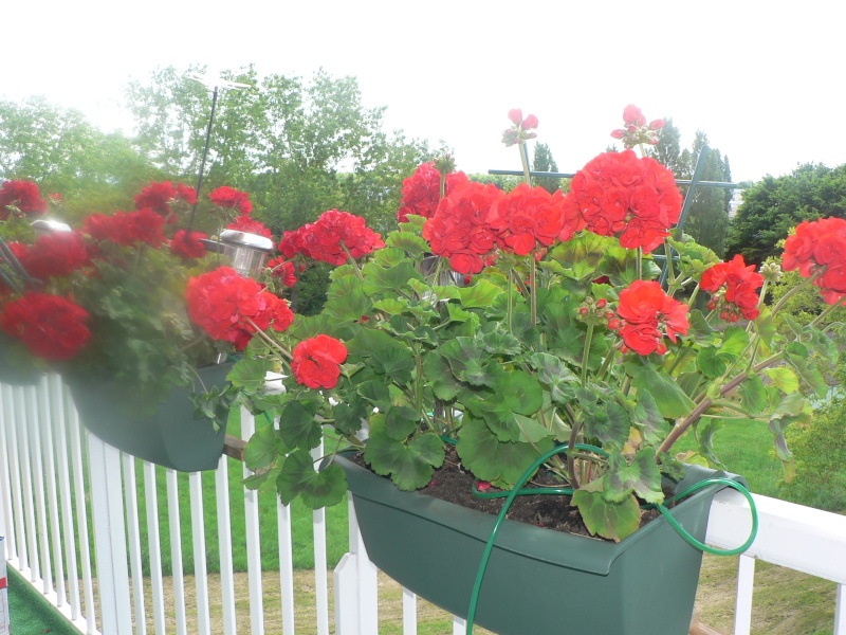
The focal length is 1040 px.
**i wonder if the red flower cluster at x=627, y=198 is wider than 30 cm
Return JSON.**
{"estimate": false}

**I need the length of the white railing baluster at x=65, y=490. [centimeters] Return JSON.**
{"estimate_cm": 80.1}

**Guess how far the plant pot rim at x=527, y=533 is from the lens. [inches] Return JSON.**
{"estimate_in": 53.2}

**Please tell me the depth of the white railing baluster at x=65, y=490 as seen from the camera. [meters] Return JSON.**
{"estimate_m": 3.430}

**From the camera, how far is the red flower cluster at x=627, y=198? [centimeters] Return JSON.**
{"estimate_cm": 137.5}

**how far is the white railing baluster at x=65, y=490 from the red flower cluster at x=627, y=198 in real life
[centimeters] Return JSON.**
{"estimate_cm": 262.2}

